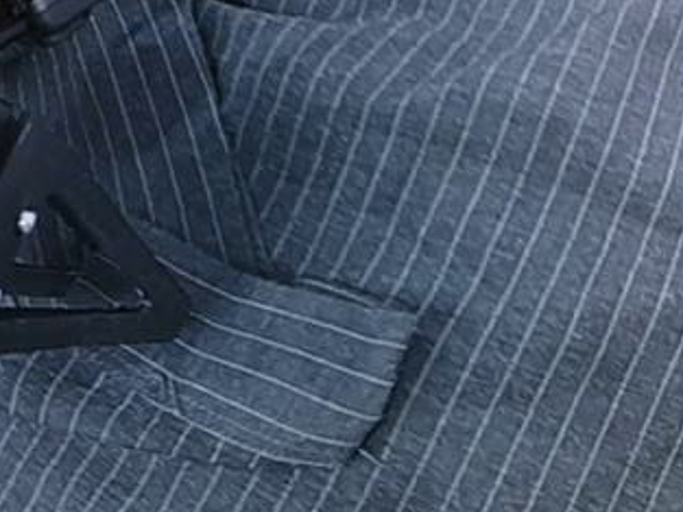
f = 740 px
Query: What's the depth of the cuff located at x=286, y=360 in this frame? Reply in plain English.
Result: The distance from the camera to the cuff located at x=286, y=360 is 239 millimetres.
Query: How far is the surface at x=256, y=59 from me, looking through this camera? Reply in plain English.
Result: From the lens, the surface at x=256, y=59 is about 277 millimetres away.
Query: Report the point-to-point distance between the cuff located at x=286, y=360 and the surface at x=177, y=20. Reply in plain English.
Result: The vector from the cuff located at x=286, y=360 to the surface at x=177, y=20 has a length of 150 millimetres.
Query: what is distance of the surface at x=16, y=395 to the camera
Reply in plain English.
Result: The estimated depth of the surface at x=16, y=395 from the camera is 258 millimetres.
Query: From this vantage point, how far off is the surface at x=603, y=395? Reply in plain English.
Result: Seen from the camera, the surface at x=603, y=395 lies at a depth of 215 millimetres.
